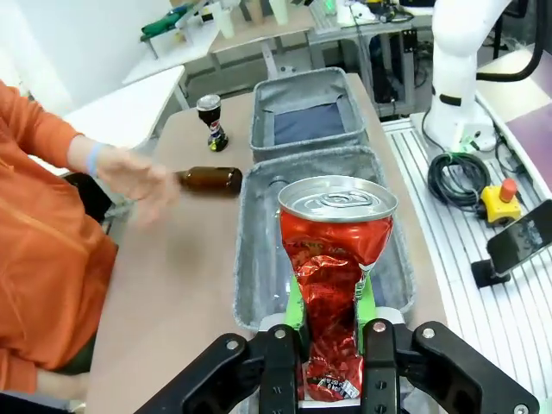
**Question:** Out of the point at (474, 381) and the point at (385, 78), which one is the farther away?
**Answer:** the point at (385, 78)

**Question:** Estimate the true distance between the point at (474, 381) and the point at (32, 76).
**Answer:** 2136mm

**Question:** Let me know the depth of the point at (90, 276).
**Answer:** 529mm

